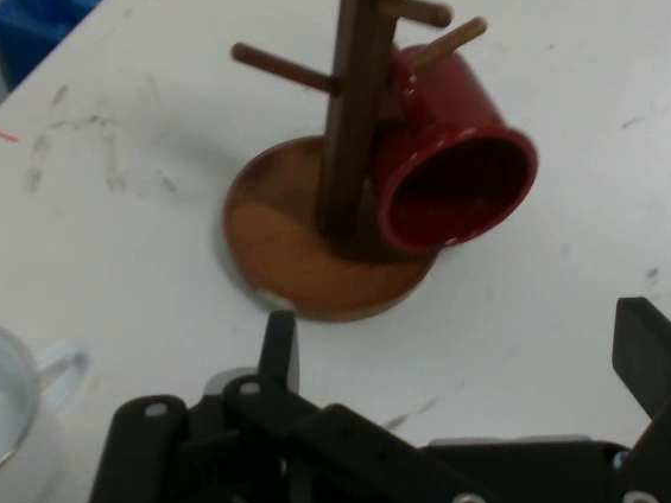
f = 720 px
Point to the red mug, then give the depth in centimetres. It may not be in the frame, in which case answer "none".
(x=456, y=172), 46 cm
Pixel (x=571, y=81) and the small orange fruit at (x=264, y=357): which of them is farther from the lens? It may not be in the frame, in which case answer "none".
none
Need depth of pixel (x=297, y=293) from the camera. A rough figure will do.
44 cm or so.
